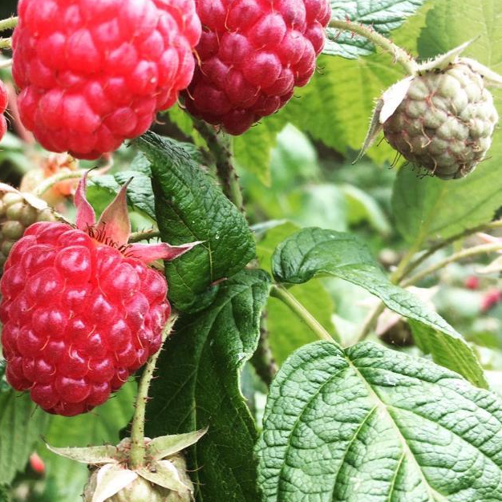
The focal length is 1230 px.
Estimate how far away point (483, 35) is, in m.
0.17
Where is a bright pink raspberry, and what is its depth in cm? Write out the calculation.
Location: (80, 308)
Edges: (48, 410), (122, 189)
Span in the image = √((122 - 48)² + (410 - 189)²) = 233 px
Actual span ≈ 2.6 cm
Depth = focal length × actual span / span in the image = 1230 × 2.6 / 233 = 13.7 cm
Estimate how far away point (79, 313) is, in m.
0.14
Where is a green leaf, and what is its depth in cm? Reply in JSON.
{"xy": [224, 463], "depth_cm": 14.0}
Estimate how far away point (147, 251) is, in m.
0.14
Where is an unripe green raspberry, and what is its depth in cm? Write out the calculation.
Location: (443, 121)
Edges: (418, 166), (472, 68)
Span in the image = √((472 - 418)² + (166 - 68)²) = 112 px
Actual span ≈ 1.3 cm
Depth = focal length × actual span / span in the image = 1230 × 1.3 / 112 = 14.3 cm
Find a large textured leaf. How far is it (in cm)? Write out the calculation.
Location: (371, 278)
Edges: (289, 236), (485, 381)
Span in the image = √((485 - 289)² + (381 - 236)²) = 244 px
Actual span ≈ 3.1 cm
Depth = focal length × actual span / span in the image = 1230 × 3.1 / 244 = 15.6 cm
